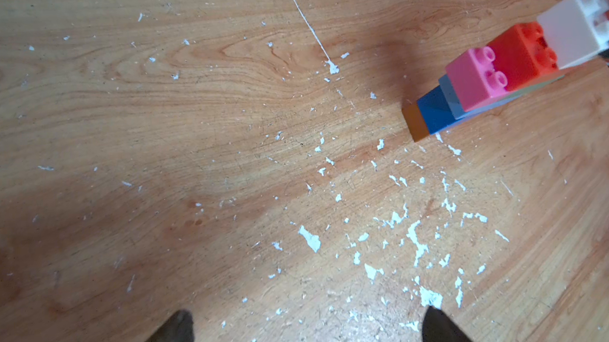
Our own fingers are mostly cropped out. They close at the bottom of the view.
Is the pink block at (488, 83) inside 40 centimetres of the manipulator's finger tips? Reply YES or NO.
YES.
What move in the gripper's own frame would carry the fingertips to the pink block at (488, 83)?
11.4 centimetres to the right / 4.8 centimetres up / 11.7 centimetres forward.
